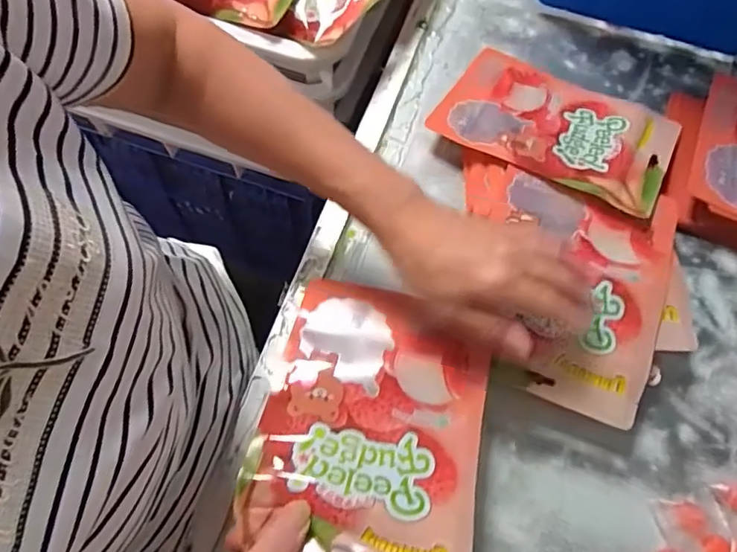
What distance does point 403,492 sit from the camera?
0.354m

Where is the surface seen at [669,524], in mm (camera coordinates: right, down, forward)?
(233, 192, 413)

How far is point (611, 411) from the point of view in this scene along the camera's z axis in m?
0.410

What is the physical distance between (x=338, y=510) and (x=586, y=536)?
21.0cm

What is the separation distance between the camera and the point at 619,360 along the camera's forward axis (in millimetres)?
417

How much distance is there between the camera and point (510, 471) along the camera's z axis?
0.427 meters

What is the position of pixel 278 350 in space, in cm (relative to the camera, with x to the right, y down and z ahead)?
(-7.6, 6.3, 45.2)

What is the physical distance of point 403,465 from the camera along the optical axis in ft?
1.215

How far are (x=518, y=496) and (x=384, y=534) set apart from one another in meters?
0.138

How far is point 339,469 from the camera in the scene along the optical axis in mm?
360

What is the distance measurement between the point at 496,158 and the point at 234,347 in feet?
0.955

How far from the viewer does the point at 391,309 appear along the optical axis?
430 mm

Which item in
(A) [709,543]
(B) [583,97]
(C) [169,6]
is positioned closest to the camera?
(C) [169,6]

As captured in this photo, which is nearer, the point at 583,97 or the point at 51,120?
the point at 51,120

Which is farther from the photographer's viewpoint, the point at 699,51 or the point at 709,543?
the point at 699,51

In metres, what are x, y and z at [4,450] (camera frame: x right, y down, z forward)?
(-0.160, 0.077, 0.234)

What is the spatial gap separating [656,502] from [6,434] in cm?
44.3

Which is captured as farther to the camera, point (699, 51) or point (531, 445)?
point (699, 51)

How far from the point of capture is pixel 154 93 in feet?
1.196

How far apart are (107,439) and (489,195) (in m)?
0.370

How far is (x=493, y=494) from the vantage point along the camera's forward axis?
16.48 inches

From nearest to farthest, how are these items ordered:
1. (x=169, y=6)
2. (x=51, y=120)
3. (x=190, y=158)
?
1. (x=51, y=120)
2. (x=169, y=6)
3. (x=190, y=158)

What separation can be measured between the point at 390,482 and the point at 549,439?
6.15 inches
